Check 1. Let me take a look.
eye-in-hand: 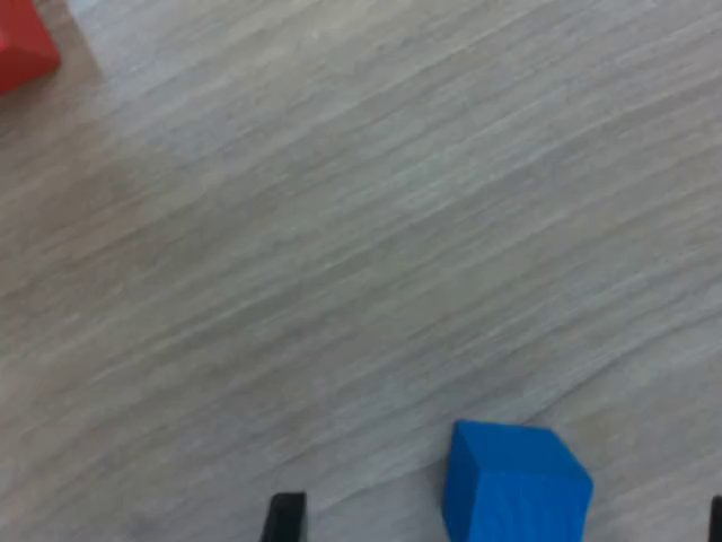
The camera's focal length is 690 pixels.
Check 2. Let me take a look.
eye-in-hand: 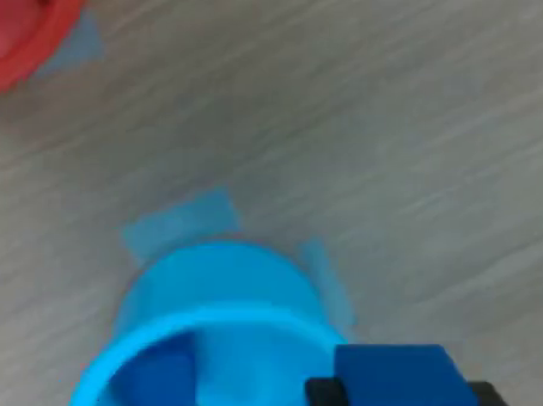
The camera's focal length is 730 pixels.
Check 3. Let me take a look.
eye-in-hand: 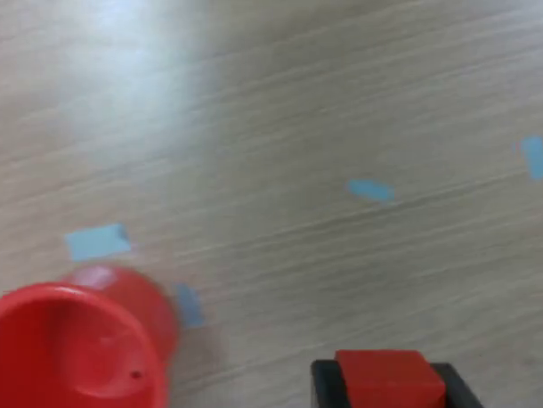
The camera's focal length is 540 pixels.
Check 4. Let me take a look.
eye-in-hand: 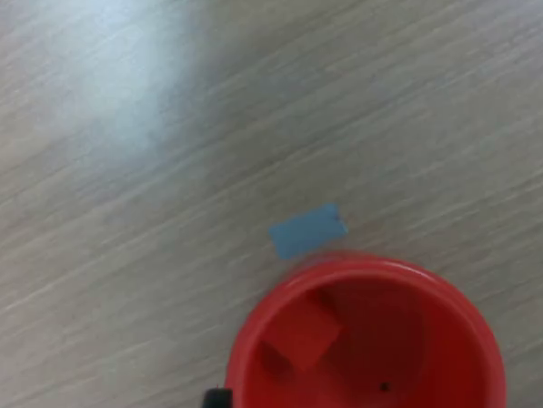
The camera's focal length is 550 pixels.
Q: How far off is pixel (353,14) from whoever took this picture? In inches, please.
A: Its depth is about 9.9 inches.
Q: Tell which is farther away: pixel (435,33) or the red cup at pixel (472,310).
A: Pixel (435,33).
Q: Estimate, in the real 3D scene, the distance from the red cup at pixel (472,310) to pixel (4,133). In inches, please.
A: About 8.5 inches, straight-line.
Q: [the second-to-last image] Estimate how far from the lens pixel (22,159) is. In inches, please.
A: I'd estimate 12.2 inches.
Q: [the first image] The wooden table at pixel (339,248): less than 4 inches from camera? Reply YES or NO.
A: NO
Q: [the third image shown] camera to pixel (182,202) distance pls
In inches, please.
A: It's 12.2 inches away.
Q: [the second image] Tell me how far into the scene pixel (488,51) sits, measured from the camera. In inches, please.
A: That's 10.6 inches.
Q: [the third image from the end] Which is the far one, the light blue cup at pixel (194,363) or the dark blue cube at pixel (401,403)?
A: Looks like the light blue cup.
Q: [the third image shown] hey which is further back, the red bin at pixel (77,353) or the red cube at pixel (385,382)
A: Probably the red bin.
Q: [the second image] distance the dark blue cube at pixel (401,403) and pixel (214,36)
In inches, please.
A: The distance is about 6.2 inches.
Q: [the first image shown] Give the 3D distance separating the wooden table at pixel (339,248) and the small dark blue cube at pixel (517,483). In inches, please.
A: Best guess: 2.5 inches.
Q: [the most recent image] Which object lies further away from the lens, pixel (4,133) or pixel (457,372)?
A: pixel (4,133)
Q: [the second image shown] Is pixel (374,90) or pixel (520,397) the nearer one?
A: pixel (374,90)
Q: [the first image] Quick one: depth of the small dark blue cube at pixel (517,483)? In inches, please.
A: About 5.8 inches from the camera.
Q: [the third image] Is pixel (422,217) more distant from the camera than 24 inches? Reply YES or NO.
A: NO
